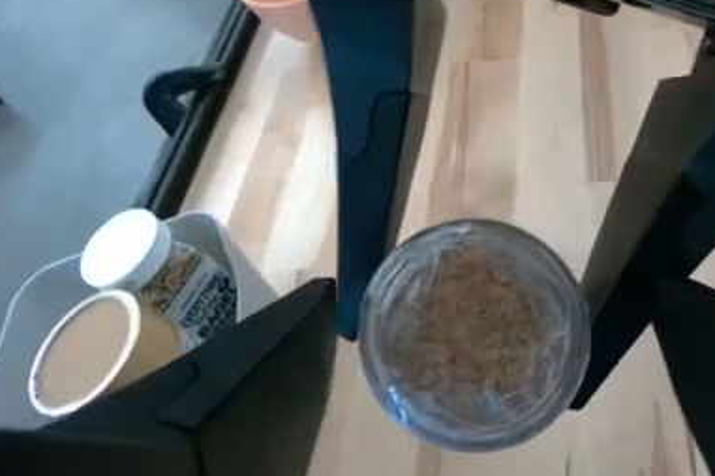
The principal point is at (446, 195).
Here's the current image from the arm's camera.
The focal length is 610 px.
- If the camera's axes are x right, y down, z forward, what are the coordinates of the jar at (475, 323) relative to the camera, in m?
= (0.005, 0.021, 0.099)
